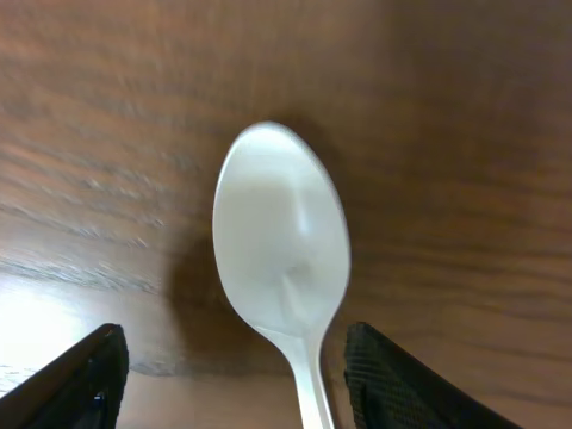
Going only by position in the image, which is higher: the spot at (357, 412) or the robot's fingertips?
the robot's fingertips
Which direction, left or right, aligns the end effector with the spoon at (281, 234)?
right
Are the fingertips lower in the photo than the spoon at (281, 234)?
yes
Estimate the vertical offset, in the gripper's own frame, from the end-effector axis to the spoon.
1.8 cm up
